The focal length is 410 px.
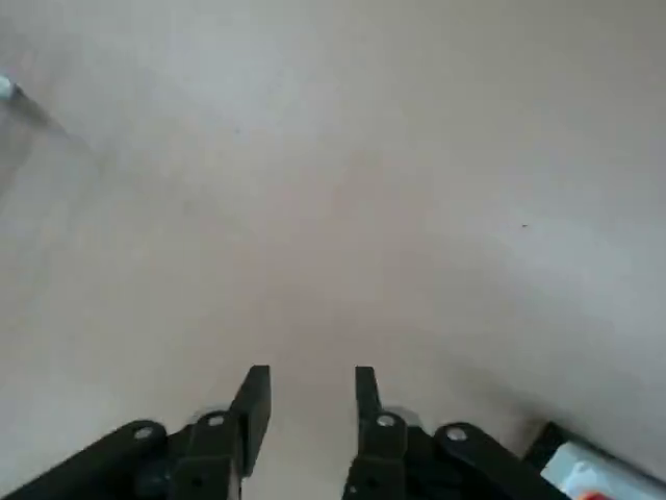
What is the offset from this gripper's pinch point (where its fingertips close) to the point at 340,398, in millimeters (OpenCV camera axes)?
(15, 114, 308)

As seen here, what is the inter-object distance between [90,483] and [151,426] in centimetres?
2.1

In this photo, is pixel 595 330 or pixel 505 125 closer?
pixel 505 125

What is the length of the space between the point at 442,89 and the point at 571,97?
0.125 metres

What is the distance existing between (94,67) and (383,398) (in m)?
0.471

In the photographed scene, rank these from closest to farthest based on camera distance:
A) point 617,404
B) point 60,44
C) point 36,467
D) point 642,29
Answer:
point 642,29
point 60,44
point 617,404
point 36,467

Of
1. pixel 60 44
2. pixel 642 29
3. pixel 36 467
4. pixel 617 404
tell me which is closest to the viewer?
pixel 642 29

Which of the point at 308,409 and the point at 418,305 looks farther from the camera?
the point at 308,409

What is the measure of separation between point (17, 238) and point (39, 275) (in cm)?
4.7

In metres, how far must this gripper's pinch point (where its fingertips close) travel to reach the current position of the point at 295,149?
0.306

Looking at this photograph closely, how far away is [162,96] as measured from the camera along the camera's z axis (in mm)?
413

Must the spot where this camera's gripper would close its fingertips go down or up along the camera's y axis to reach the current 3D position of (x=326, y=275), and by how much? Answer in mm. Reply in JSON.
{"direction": "up", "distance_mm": 29}

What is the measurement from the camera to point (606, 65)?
38.1cm

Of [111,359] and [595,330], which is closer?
[595,330]

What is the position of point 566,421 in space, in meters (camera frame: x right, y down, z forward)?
(0.262, 0.187, 0.452)

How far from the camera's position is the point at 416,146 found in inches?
16.01

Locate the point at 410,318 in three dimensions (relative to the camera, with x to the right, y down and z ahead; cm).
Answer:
(8.3, 6.8, 44.1)

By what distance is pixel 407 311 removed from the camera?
1.443 feet

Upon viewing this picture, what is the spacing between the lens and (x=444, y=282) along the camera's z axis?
431 mm

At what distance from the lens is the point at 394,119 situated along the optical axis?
0.403 metres

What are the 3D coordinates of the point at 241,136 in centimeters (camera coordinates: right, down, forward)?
(-9.6, -12.3, 41.6)

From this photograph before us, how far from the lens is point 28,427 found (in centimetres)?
49.8

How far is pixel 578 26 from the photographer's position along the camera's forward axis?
14.83 inches

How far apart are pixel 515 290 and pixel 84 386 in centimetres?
51.1

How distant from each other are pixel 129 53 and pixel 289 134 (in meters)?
0.182

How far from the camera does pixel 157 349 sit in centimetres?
46.7

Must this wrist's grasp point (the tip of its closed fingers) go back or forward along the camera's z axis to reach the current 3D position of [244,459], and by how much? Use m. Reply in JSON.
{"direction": "back", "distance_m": 0.038}
